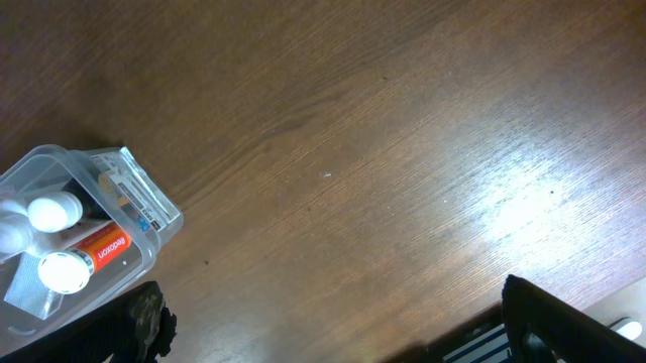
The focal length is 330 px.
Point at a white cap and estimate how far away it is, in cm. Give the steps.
Pixel: (55, 211)
Endpoints: (48, 193), (62, 229)
Apparent size = √((62 − 48)² + (229 − 193)²) = 39 px
True size ≈ 3.0 cm
Distance from the camera = focal length × true size / apparent size = 330 × 3.0 / 39 = 25.4 cm
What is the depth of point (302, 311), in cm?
40.2
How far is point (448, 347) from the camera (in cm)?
40.8
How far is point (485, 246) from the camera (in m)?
0.377
